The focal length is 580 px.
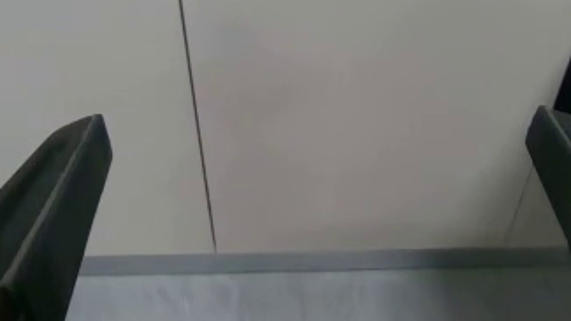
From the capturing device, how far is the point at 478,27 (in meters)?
0.562

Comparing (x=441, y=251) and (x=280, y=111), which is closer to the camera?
(x=280, y=111)

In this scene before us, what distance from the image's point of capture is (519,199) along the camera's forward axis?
28.53 inches

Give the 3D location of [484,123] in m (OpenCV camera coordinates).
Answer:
(0.221, -0.042, 0.642)

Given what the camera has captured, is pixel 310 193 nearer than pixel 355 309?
Yes

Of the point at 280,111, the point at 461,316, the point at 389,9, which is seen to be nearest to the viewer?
the point at 389,9

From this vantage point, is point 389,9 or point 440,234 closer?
point 389,9

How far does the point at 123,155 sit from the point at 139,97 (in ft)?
0.287

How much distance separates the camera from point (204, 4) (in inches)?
21.03

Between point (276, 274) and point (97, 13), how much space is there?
19.20 inches

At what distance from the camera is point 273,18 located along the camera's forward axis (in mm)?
547

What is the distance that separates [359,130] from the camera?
64.0 centimetres

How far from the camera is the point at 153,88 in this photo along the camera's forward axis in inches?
23.39

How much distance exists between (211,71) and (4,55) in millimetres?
206

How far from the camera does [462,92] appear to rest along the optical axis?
612 mm

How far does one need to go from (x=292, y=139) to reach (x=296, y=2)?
166 millimetres

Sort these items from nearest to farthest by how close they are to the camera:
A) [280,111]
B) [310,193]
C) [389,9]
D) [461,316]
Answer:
1. [389,9]
2. [280,111]
3. [310,193]
4. [461,316]

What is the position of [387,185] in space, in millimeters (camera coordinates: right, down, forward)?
(122, 29, 698)

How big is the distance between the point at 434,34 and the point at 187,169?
314 millimetres

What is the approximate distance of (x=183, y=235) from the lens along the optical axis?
29.39 inches

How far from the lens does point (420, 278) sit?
2.827ft

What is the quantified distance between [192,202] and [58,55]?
0.239m

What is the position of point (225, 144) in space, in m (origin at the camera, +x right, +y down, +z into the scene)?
(-0.069, -0.018, 0.646)
